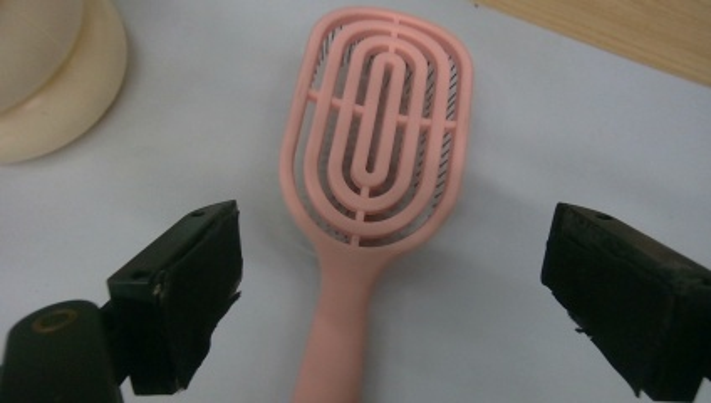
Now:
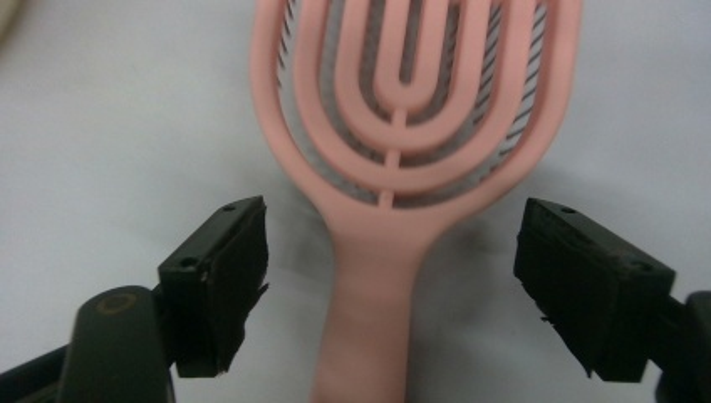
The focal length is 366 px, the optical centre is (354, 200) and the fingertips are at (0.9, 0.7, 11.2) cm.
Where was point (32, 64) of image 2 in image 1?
[115, 138]
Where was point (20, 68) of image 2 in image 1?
[106, 139]
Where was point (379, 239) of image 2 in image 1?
[349, 266]
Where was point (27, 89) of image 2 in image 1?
[109, 154]
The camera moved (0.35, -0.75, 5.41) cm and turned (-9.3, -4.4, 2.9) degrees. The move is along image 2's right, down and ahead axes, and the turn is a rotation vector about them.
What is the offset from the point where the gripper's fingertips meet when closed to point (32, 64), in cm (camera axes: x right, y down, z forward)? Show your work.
In image 1: (115, 138)
Lens distortion: small
Without the rotation = (115, 138) rotated by (9.3, 4.4, -2.9) degrees = (141, 91)
Disparity in x = 141 - 32 = 109 px
Pixels from centre = 141 - 354 = -213 px
Depth = (focal length * move right - pixels from centre * move ahead) / disparity = (366 * 0.35 - (-213) * 5.41) / 109 = (128.1 - (-1152.33)) / 109 = 1280.43 / 109 = 11.7 cm
Right of the camera = (x - centre x) * depth / focal length = (32 - 354) * 11.7 / 366 = -10.3 cm
Down from the camera = (y - centre y) * depth / focal length = (64 - 200) * 11.7 / 366 = -4.3 cm
Offset = (right, down, depth) - fingertips = (-10.3, -4.3, 11.7) - (0.9, 0.7, 11.2) = (-11.2, -5.0, 0.5) cm
Would the fingertips close on that exact spot? no
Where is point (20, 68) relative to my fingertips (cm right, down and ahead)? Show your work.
In image 1: (106, 139)
Lens distortion: small
Without the rotation = (106, 139) rotated by (9.3, 4.4, -2.9) degrees = (133, 92)
Disparity in x = 133 - 20 = 113 px
Pixels from centre = 133 - 354 = -221 px
Depth = (focal length * move right - pixels from centre * move ahead) / disparity = (366 * 0.35 - (-221) * 5.41) / 113 = (128.1 - (-1195.61)) / 113 = 1323.71 / 113 = 11.7 cm
Right of the camera = (x - centre x) * depth / focal length = (20 - 354) * 11.7 / 366 = -10.7 cm
Down from the camera = (y - centre y) * depth / focal length = (68 - 200) * 11.7 / 366 = -4.2 cm
Offset = (right, down, depth) - fingertips = (-10.7, -4.2, 11.7) - (0.9, 0.7, 11.2) = (-11.6, -4.9, 0.5) cm
Would the fingertips close on that exact spot? no
